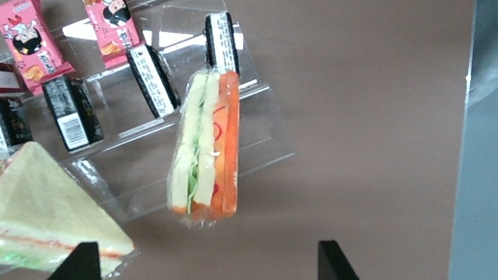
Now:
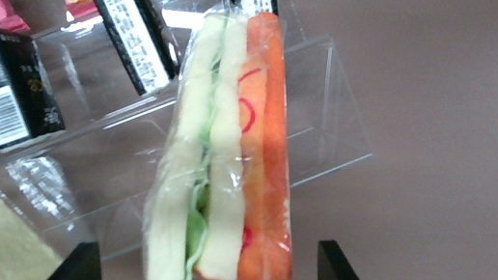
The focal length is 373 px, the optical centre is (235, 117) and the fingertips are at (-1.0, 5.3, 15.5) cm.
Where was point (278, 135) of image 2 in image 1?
[233, 141]
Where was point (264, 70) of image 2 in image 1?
[227, 107]
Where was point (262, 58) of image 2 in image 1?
[226, 100]
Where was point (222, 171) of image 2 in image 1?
[204, 158]
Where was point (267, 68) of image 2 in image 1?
[229, 106]
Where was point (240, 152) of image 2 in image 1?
[213, 149]
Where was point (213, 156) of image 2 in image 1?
[200, 151]
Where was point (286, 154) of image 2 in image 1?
[236, 150]
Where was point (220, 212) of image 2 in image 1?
[203, 177]
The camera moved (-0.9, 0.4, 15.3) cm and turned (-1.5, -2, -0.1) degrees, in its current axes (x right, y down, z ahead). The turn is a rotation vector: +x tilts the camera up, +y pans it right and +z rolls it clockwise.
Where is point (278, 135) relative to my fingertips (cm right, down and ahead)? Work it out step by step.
Same point in image 1: (233, 141)
Lens distortion: small
Without the rotation = (233, 141) rotated by (1.5, 2, 0.1) degrees = (246, 131)
Disparity in x = 246 - 278 = -32 px
Pixels from centre = 246 - 235 = 11 px
Depth = (focal length * move right - pixels from centre * move ahead) / disparity = (373 * (-0.9) - 11 * 15.3) / (-32) = (-335.7 - 168.3) / (-32) = -504 / (-32) = 15.8 cm
Right of the camera = (x - centre x) * depth / focal length = (278 - 235) * 15.8 / 373 = 1.8 cm
Down from the camera = (y - centre y) * depth / focal length = (135 - 117) * 15.8 / 373 = 0.8 cm
Offset = (right, down, depth) - fingertips = (1.8, 0.8, 15.8) - (-1.0, 5.3, 15.5) = (2.8, -4.5, 0.3) cm
If I closed now, would that point be between the fingertips? no
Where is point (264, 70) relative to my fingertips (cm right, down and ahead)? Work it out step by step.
Same point in image 1: (227, 107)
Lens distortion: small
Without the rotation = (227, 107) rotated by (1.5, 2, 0.1) degrees = (240, 97)
Disparity in y = 97 - 70 = 27 px
Pixels from centre = 97 - 117 = -20 px
Depth = (focal length * move down - pixels from centre * move ahead) / disparity = (373 * 0.4 - (-20) * 15.3) / 27 = (149.2 - (-306)) / 27 = 455.2 / 27 = 16.9 cm
Right of the camera = (x - centre x) * depth / focal length = (264 - 235) * 16.9 / 373 = 1.3 cm
Down from the camera = (y - centre y) * depth / focal length = (70 - 117) * 16.9 / 373 = -2.1 cm
Offset = (right, down, depth) - fingertips = (1.3, -2.1, 16.9) - (-1.0, 5.3, 15.5) = (2.3, -7.4, 1.4) cm
If I closed now, would that point be between the fingertips? no
